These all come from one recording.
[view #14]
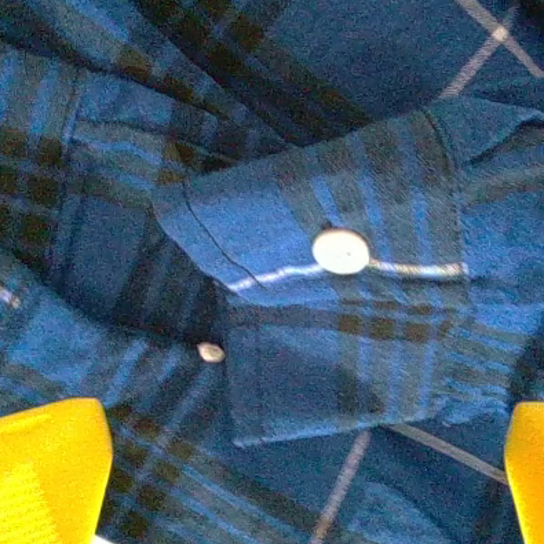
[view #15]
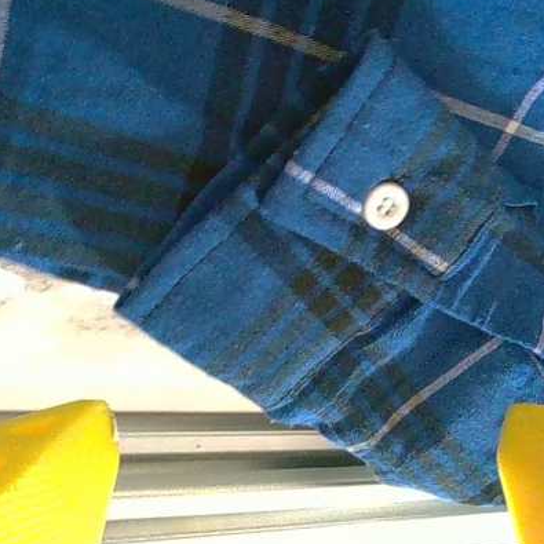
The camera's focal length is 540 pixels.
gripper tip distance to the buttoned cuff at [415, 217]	7 cm
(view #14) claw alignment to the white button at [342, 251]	1 cm to the right, then 2 cm up
